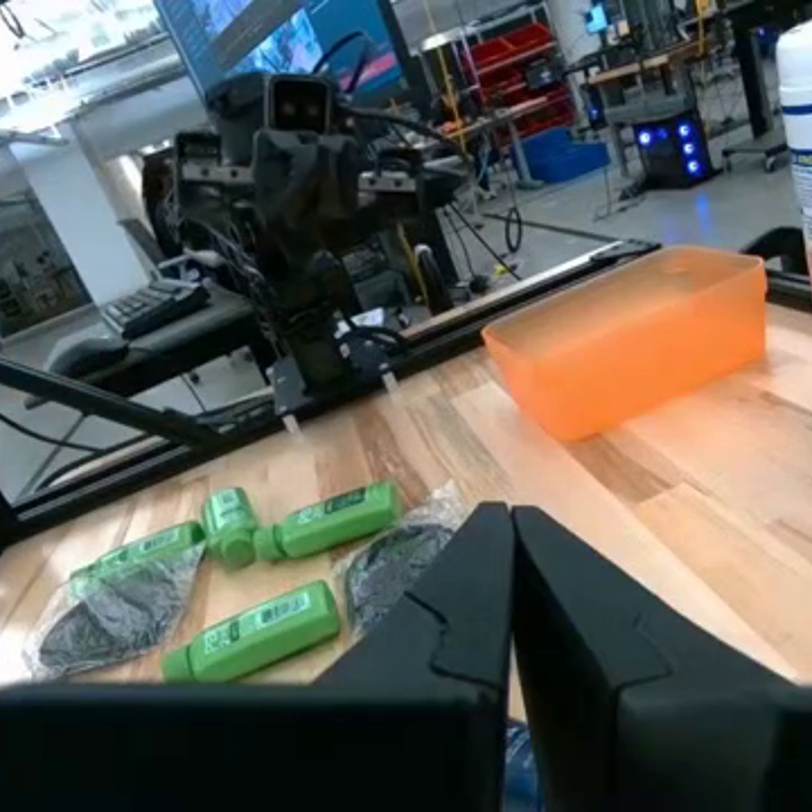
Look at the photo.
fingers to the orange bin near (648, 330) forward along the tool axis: 0.364 metres
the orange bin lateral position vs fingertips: 0.122 metres to the right
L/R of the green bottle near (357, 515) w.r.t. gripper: left
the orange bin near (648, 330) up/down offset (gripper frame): 0.062 metres down
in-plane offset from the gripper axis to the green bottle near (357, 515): 0.066 metres to the left, 0.178 metres down
